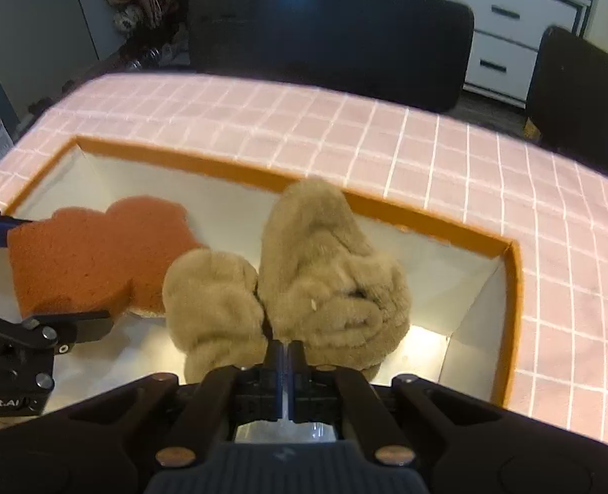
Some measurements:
**How far does point column 8, row 462 lie from the point of view of this shot in inches?**
1.6

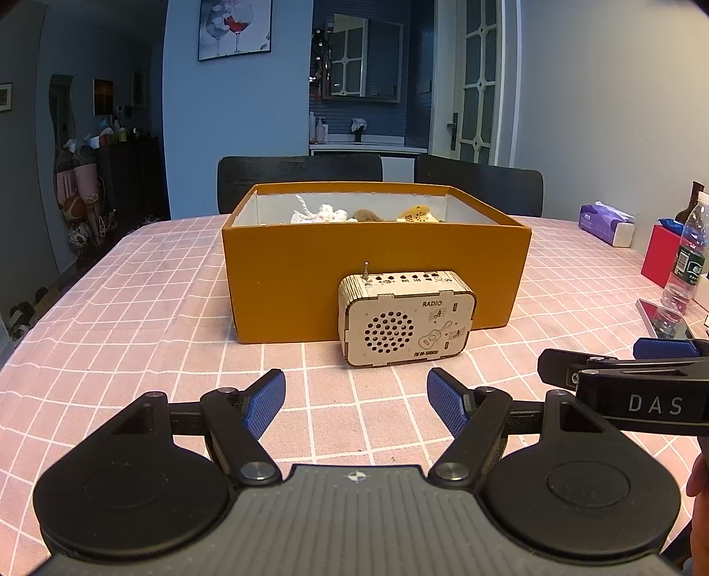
**How far does point column 290, row 315 lie from the point of view of this shot in inches?**
11.6

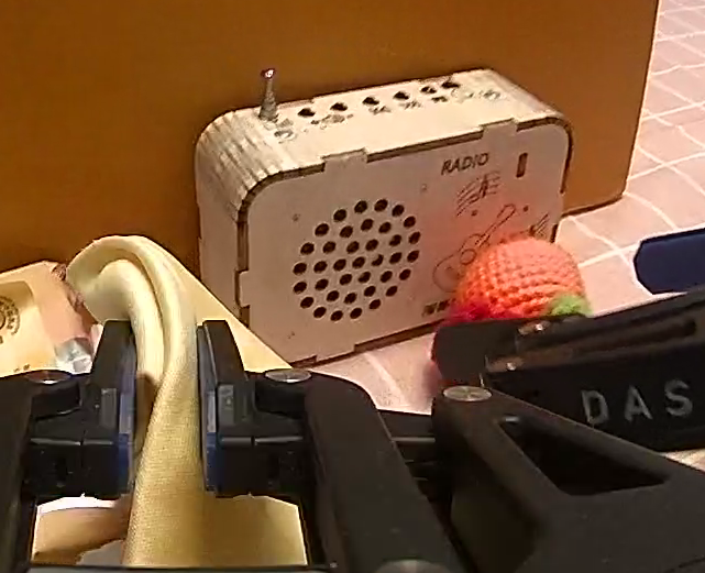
**How far does point column 310, row 12 lie from the point of view of this shot in inches?**
9.2

